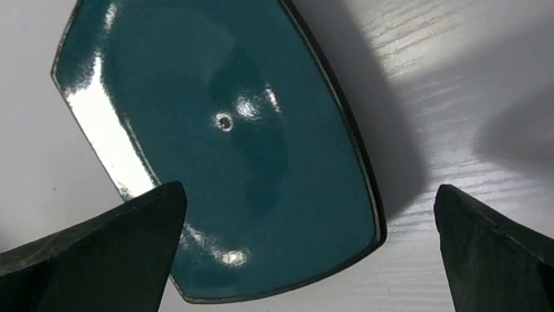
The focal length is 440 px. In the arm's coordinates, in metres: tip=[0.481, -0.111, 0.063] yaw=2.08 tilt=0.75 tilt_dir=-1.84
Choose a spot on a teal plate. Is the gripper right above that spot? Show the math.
Teal plate: pixel (308, 206)
Spot straight below the gripper: (342, 168)
Offset right in the picture ≈ -0.017 m
Offset up in the picture ≈ -0.022 m
Picture right, in the arm's axes = (cos(yaw), sin(yaw)) = (cos(2.08), sin(2.08)) = (-0.487, 0.873)
Picture up, in the arm's axes = (-sin(yaw), cos(yaw)) = (-0.873, -0.487)
Move = offset right * picture right + offset up * picture up = -0.017 * (-0.487, 0.873) + (-0.022) * (-0.873, -0.487) = (0.027, -0.004) m
Goal = tip + move = (0.481, -0.111) + (0.027, -0.004) = (0.508, -0.115) m
Distance to move = sqrt(0.027^2 + (-0.004)^2) = 0.027 m
Lined up (within 0.02 m)? 0.027 >= 0.02, so no
